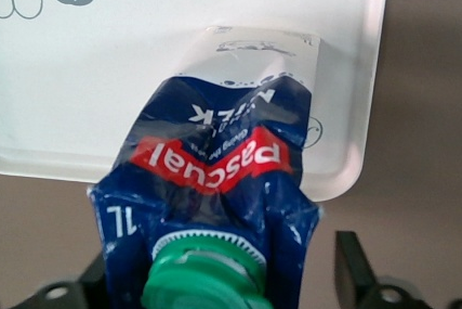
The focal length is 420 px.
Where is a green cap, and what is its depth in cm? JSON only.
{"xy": [203, 297], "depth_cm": 10.2}
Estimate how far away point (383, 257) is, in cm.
33.8
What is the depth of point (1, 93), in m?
0.316
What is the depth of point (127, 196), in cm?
10.9
